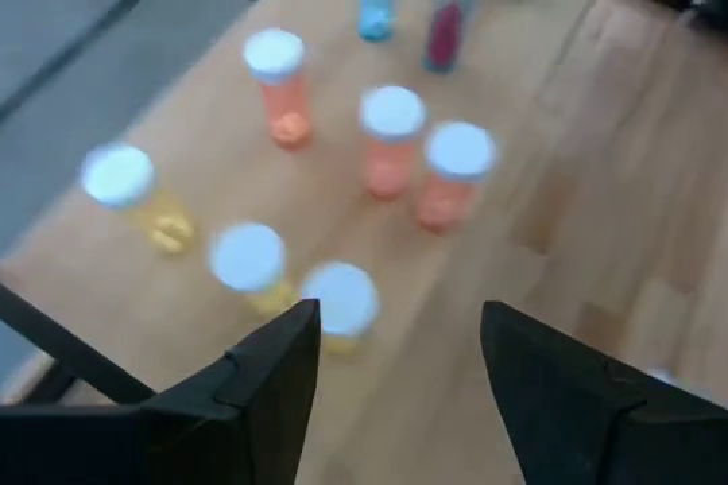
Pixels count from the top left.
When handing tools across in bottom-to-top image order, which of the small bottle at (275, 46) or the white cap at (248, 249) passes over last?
the small bottle

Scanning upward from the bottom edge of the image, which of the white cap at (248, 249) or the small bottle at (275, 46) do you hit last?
the small bottle

